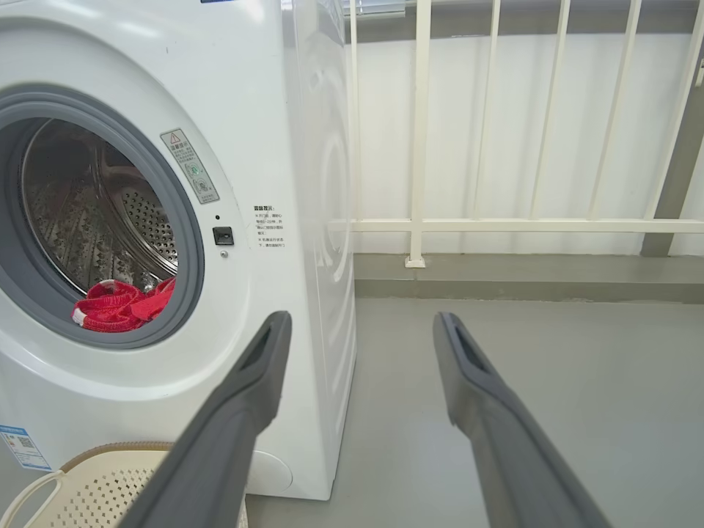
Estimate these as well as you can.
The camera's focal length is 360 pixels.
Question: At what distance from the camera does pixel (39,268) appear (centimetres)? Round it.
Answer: ~53cm.

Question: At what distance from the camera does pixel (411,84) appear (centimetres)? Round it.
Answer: ~126cm.

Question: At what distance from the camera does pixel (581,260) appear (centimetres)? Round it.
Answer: ~134cm.

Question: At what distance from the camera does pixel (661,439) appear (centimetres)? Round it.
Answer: ~65cm.

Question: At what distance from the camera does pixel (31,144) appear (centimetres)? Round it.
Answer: ~49cm.

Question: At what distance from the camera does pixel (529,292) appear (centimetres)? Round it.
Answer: ~121cm.

